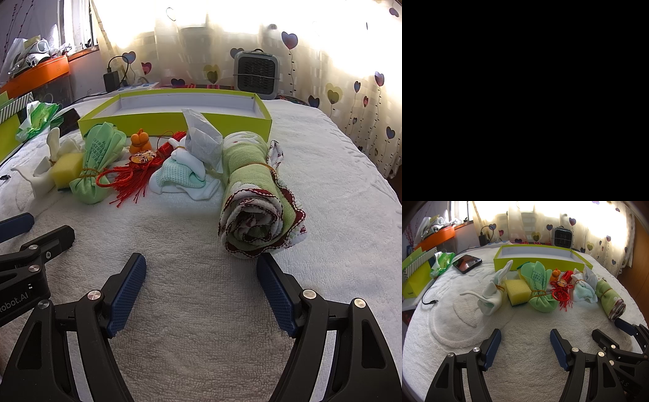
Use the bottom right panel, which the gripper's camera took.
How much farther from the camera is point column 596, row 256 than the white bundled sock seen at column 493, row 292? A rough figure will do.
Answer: Approximately 42 cm
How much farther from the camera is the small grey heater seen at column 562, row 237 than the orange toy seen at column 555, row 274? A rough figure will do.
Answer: Approximately 21 cm
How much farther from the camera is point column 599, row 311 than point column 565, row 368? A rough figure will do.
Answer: Approximately 9 cm
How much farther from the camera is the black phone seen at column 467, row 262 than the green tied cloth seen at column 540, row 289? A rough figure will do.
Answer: Approximately 11 cm
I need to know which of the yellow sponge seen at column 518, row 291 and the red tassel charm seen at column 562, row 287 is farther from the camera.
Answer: The red tassel charm
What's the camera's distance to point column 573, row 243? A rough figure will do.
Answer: Approximately 52 cm
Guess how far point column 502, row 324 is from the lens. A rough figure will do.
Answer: Approximately 13 cm
